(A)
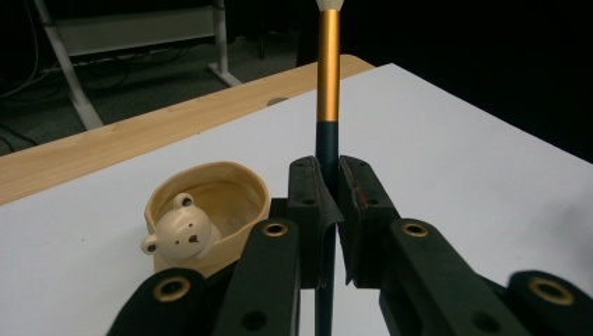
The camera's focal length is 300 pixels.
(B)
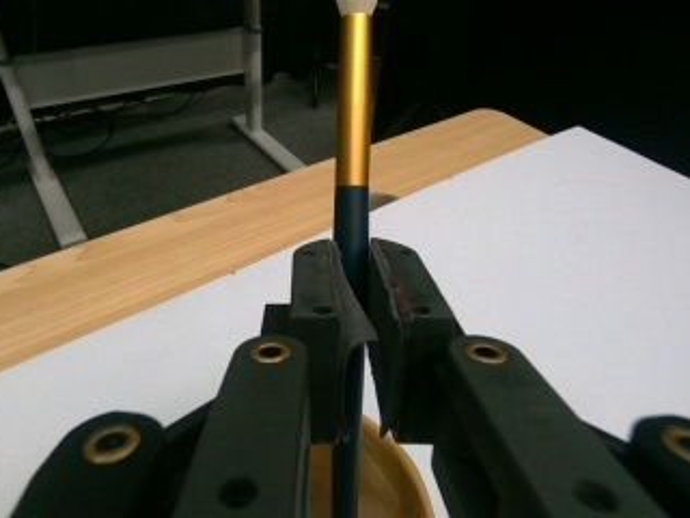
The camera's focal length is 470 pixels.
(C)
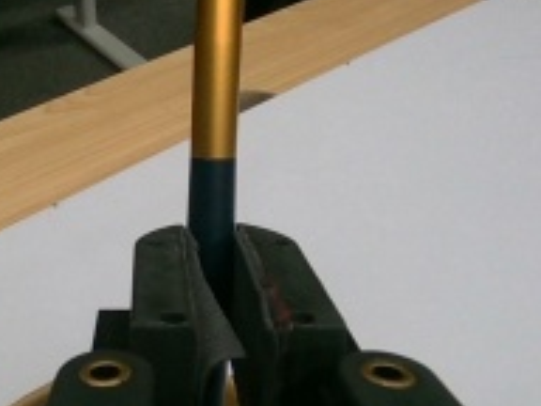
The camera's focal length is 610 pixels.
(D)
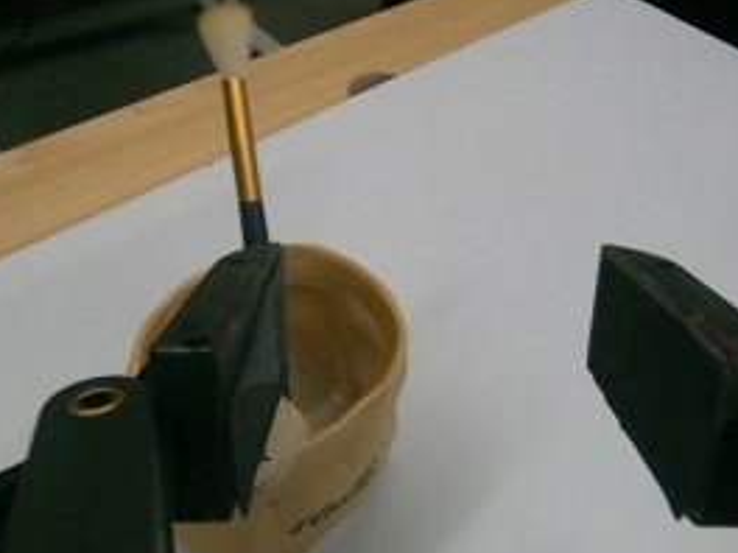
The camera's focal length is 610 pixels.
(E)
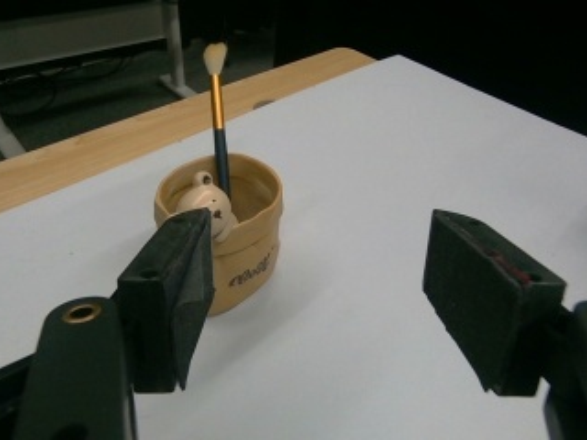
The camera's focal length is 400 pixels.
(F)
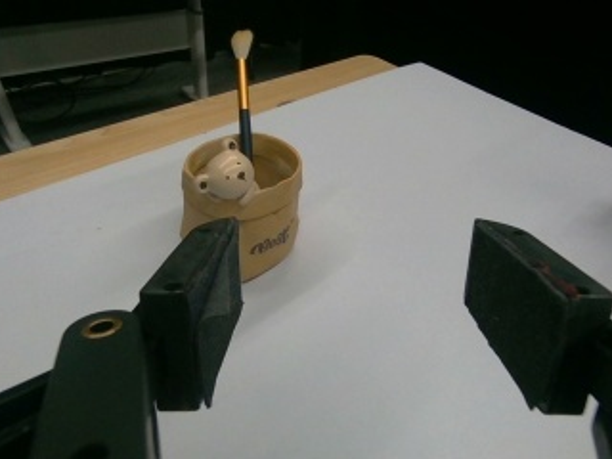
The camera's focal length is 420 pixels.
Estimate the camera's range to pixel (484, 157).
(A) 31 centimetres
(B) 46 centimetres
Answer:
(B) 46 centimetres
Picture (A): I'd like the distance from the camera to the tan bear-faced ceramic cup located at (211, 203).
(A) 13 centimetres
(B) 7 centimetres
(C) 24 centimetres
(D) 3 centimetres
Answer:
(C) 24 centimetres
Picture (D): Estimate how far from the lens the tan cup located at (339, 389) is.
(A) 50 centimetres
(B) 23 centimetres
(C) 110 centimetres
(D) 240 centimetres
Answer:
(B) 23 centimetres
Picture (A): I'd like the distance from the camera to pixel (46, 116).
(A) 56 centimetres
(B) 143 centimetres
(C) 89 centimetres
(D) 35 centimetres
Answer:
(B) 143 centimetres
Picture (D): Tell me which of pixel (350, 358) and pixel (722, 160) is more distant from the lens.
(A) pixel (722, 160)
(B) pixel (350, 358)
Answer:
(A) pixel (722, 160)
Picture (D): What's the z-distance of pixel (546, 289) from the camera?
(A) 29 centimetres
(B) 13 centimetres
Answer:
(A) 29 centimetres
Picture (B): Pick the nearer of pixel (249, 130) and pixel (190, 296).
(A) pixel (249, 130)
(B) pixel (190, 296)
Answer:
(B) pixel (190, 296)
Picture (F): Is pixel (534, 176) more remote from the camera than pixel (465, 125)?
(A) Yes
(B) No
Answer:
(B) No
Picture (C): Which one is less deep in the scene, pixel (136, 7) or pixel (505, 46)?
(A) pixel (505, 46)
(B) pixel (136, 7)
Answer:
(A) pixel (505, 46)
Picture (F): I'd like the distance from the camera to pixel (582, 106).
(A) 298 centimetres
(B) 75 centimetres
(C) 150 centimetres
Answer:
(B) 75 centimetres
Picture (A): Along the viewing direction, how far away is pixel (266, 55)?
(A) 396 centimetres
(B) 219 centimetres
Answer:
(B) 219 centimetres
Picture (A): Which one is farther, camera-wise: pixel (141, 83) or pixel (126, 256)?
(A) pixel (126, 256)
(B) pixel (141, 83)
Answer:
(B) pixel (141, 83)
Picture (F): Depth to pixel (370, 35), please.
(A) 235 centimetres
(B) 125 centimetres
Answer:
(B) 125 centimetres
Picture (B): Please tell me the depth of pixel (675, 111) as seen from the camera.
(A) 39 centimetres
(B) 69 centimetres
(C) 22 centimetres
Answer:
(B) 69 centimetres
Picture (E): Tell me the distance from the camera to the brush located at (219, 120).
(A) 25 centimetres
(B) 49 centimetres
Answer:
(A) 25 centimetres
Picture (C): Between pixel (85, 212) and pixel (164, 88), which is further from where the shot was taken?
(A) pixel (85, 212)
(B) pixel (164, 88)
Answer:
(B) pixel (164, 88)
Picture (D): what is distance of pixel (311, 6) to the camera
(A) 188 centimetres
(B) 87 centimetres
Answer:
(A) 188 centimetres
